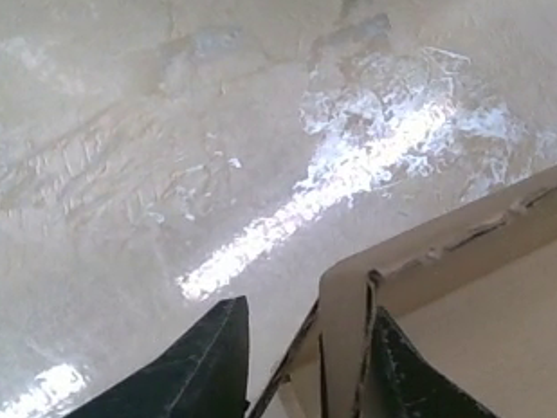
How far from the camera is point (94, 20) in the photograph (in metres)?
0.32

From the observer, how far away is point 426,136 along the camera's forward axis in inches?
12.47

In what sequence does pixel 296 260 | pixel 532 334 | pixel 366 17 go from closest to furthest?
1. pixel 532 334
2. pixel 296 260
3. pixel 366 17

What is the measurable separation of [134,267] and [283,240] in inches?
2.46

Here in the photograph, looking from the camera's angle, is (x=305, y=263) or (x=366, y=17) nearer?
(x=305, y=263)

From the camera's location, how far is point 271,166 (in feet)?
1.01

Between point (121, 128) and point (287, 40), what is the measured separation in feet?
0.28

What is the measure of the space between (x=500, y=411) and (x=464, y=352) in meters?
0.03

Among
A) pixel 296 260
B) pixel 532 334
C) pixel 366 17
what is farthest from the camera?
pixel 366 17

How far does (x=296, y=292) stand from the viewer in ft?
0.97

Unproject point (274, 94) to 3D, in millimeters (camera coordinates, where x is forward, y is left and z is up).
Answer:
(315, 1, 51)

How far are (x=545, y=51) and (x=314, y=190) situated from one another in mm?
136

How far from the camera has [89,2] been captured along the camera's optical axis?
317 mm

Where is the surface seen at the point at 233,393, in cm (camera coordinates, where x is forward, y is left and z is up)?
(12.5, 0.8, -3.2)

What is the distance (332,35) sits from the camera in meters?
0.32

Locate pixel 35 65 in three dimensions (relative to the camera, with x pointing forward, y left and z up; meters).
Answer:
(0.308, 0.103, 0.061)

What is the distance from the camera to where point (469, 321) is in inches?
10.88

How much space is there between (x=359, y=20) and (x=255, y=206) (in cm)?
10.2

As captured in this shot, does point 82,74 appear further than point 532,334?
Yes

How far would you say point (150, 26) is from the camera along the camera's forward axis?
1.039 feet

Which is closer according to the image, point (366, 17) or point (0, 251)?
point (0, 251)

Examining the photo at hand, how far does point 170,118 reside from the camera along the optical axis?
30.8 centimetres
